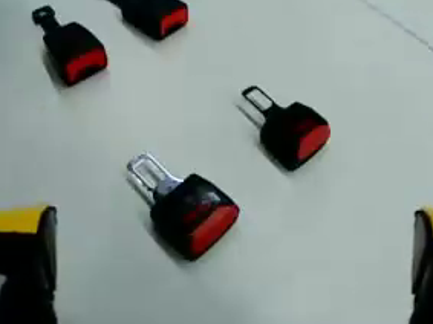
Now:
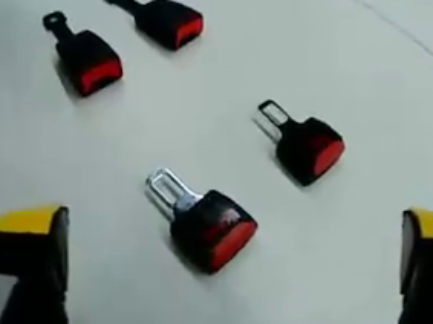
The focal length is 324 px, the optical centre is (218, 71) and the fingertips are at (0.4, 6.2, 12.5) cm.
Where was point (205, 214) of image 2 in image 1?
[186, 198]
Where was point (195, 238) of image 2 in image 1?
[176, 223]
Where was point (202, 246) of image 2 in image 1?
[183, 231]
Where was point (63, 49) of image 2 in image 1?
[50, 41]
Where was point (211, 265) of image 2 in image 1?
[193, 250]
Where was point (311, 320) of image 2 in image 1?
[298, 306]
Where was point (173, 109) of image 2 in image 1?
[157, 96]
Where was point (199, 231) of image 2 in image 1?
[180, 215]
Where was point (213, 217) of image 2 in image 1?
[194, 201]
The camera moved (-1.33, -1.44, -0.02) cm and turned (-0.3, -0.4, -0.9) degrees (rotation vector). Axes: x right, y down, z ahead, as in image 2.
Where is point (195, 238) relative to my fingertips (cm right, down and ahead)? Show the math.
Match in image 1: (176, 223)
Lens distortion: too large to triangulate
Depth by eye ≈ 19.7 cm
Right of the camera ≈ -1.5 cm
Down from the camera ≈ 11.3 cm
Offset = (right, down, depth) - fingertips = (-1.5, 11.3, 19.7) - (0.4, 6.2, 12.5) = (-1.9, 5.1, 7.2) cm
Would the fingertips close on that exact spot? no
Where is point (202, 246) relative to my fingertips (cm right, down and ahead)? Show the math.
Match in image 1: (183, 231)
Lens distortion: too large to triangulate
Depth by eye ≈ 19.2 cm
Right of the camera ≈ -1.0 cm
Down from the camera ≈ 11.6 cm
Offset = (right, down, depth) - fingertips = (-1.0, 11.6, 19.2) - (0.4, 6.2, 12.5) = (-1.4, 5.4, 6.7) cm
Would the fingertips close on that exact spot? no
